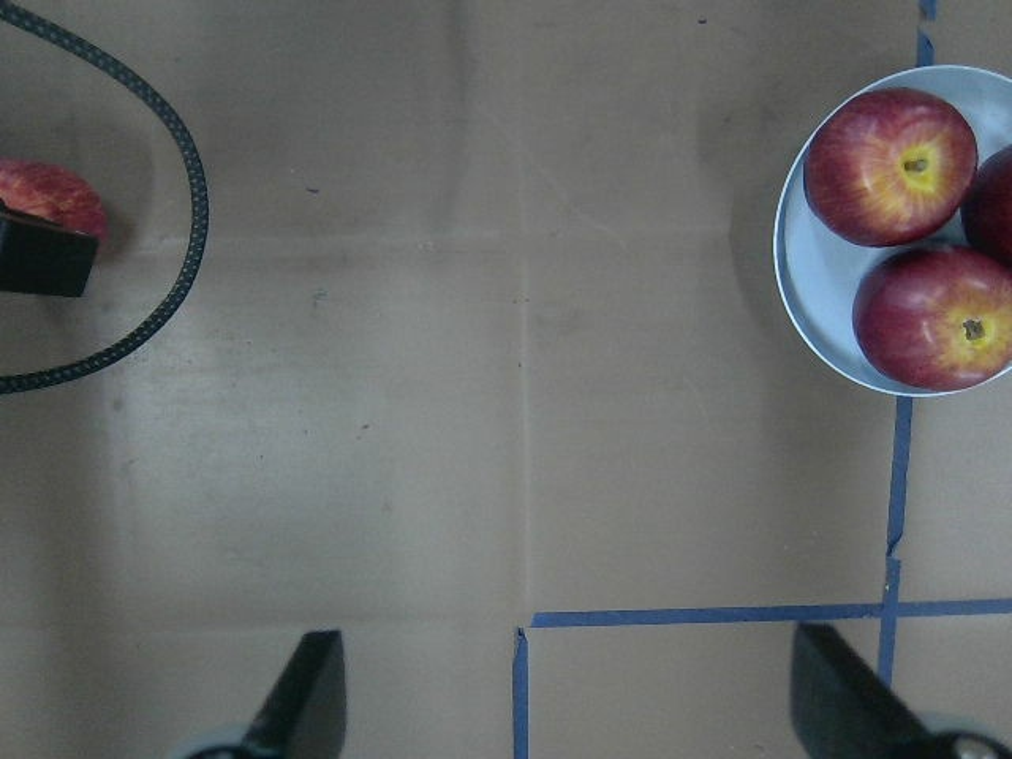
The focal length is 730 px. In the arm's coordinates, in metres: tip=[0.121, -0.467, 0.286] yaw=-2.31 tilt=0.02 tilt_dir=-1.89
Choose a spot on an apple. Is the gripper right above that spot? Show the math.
Apple: pixel (891, 162)
Where the gripper would land: (526, 431)
Gap right in the picture: about 0.176 m
Gap up in the picture: about 0.140 m
Picture right, in the arm's axes = (cos(yaw), sin(yaw)) = (cos(-2.31), sin(-2.31)) = (-0.674, -0.739)
Picture up, in the arm's axes = (-sin(yaw), cos(yaw)) = (0.739, -0.674)
Move = gap right * picture right + gap up * picture up = 0.176 * (-0.674, -0.739) + 0.140 * (0.739, -0.674) = (-0.015, -0.224) m
Target = tip + move = (0.121, -0.467) + (-0.015, -0.224) = (0.106, -0.691) m
Distance to move = sqrt((-0.015)^2 + (-0.224)^2) = 0.225 m
Lined up (within 0.02 m)? 0.225 >= 0.02, so no
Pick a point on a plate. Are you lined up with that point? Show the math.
Plate: pixel (819, 269)
Where the gripper would land: (526, 431)
Gap right in the picture: about 0.171 m
Gap up in the picture: about 0.093 m
Picture right, in the arm's axes = (cos(yaw), sin(yaw)) = (cos(-2.31), sin(-2.31)) = (-0.674, -0.739)
Picture up, in the arm's axes = (-sin(yaw), cos(yaw)) = (0.739, -0.674)
Move = gap right * picture right + gap up * picture up = 0.171 * (-0.674, -0.739) + 0.093 * (0.739, -0.674) = (-0.047, -0.189) m
Target = tip + move = (0.121, -0.467) + (-0.047, -0.189) = (0.074, -0.656) m
Distance to move = sqrt((-0.047)^2 + (-0.189)^2) = 0.195 m
Lined up (within 0.02 m)? 0.195 >= 0.02, so no
